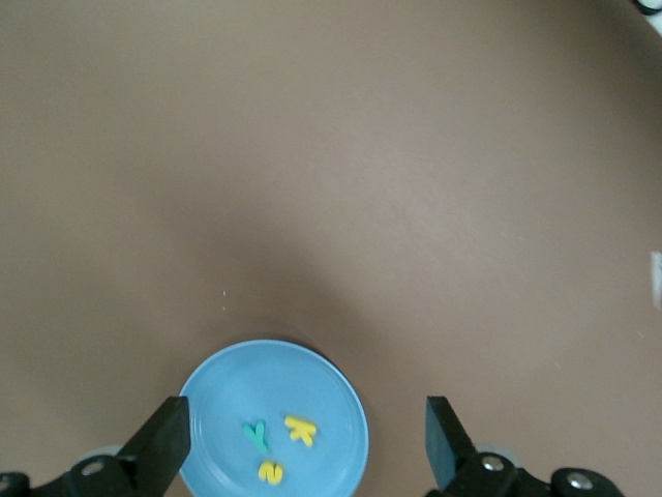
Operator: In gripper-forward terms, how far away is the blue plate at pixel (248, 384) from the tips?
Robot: 0.24m
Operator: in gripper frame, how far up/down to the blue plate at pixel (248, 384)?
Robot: 0.09m down
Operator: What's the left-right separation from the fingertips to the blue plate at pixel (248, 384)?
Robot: 0.08m left
